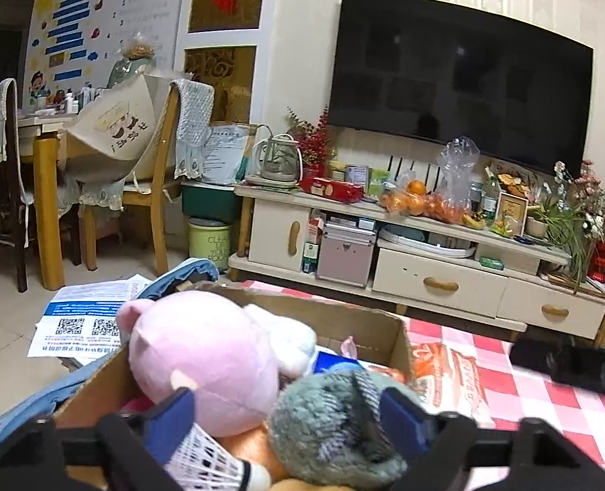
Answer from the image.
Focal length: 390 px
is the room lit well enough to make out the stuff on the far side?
Yes, the indoor lighting is good enough to make out the furniture and items at the back.
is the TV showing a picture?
No, the screen is dark.
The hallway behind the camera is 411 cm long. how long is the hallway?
411 cm
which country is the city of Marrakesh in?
Marrakesh is in Morocco.
Camera distance of the white shuttlecock located at (214, 464)? No need to be exact.
181mm
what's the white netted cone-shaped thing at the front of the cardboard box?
It's a badminton shuttlecock.
